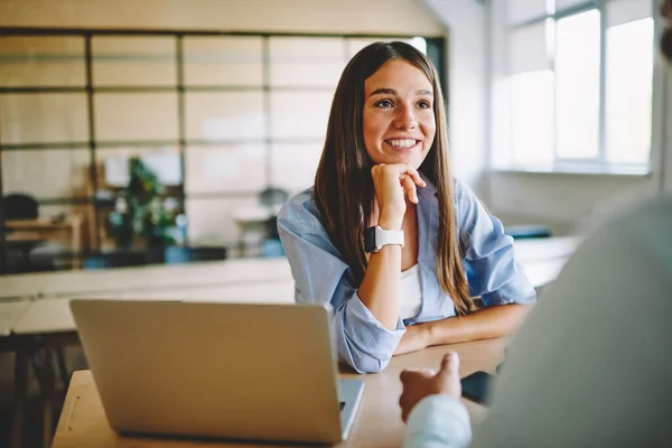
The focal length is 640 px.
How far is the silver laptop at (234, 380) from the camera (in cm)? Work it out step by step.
Endpoints: (92, 374), (361, 382)
Real size ~ 34.5 cm
Apparent size = sqrt((361 - 92)**2 + (382 - 374)**2) = 269 px
Distance = focal length * real size / apparent size = 640 * 34.5 / 269 = 82.1 cm
